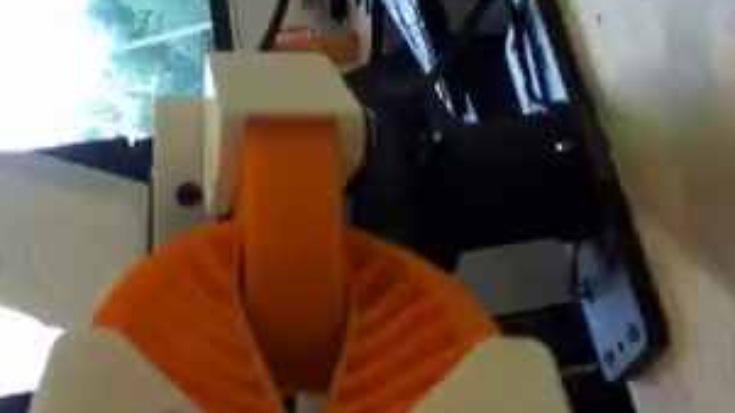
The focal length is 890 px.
- Looking at this photo, is the spot at pixel (582,135) or the spot at pixel (672,191) farther from where the picture was taken?
= spot at pixel (582,135)
- Looking at this photo, is the spot at pixel (69,47) or the spot at pixel (609,343) farther from where the picture was taken?
= spot at pixel (69,47)
- Depth of the spot at pixel (411,186) from the viewer? Report lengths in mm. Digits only.
= 403
